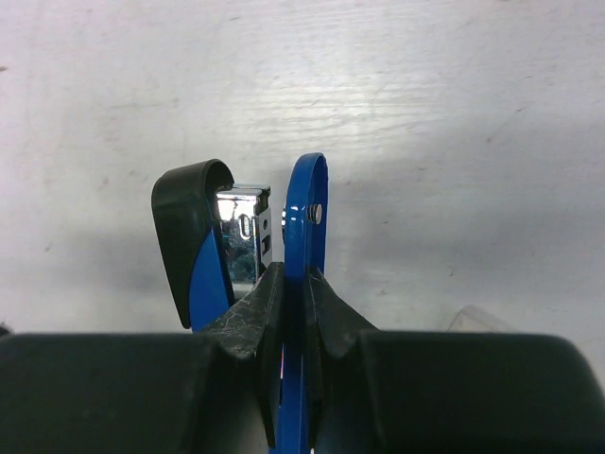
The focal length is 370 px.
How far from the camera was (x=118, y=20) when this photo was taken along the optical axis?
0.22 metres

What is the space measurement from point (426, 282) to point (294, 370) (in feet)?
0.32

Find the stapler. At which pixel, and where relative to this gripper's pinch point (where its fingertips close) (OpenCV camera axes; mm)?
(307, 190), offset (5, -30, -30)

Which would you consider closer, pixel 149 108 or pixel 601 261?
pixel 601 261

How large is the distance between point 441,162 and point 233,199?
0.360 ft

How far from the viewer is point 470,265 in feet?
0.63

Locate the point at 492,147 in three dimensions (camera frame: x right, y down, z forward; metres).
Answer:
(0.092, -0.038, 0.176)

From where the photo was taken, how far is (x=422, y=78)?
0.590 ft

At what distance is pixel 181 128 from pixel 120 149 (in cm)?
5.0

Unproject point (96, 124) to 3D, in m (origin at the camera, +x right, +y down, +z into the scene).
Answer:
(-0.135, -0.067, 0.245)

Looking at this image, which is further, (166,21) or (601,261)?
(166,21)

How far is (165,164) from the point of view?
0.23 metres

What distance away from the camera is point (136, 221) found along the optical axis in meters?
0.25

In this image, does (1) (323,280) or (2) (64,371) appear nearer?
(2) (64,371)

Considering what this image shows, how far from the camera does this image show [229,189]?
138 mm

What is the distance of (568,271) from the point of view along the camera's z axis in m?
0.18

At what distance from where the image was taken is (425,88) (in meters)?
0.18

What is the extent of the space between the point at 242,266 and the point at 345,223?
83 millimetres
